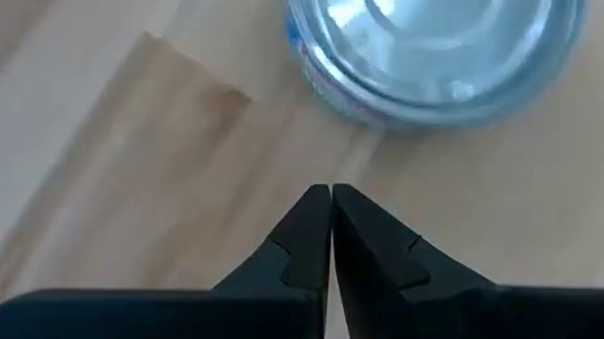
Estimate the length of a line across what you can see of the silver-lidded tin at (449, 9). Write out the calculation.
Actual size ≈ 8.3 cm
Opposite edges: (285, 9), (583, 9)
Size in the image = 583 − 285 = 298 px
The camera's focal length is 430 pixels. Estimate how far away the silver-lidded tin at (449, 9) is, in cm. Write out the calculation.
Distance = focal length × actual size / size in the image = 430 × 8.3 / 298 = 12.0 cm
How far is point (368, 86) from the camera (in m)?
0.11
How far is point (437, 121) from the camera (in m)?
0.12
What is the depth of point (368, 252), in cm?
7.1
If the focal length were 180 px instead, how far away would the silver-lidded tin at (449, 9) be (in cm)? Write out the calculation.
Distance = focal length × actual size / size in the image = 180 × 8.3 / 298 = 5.0 cm
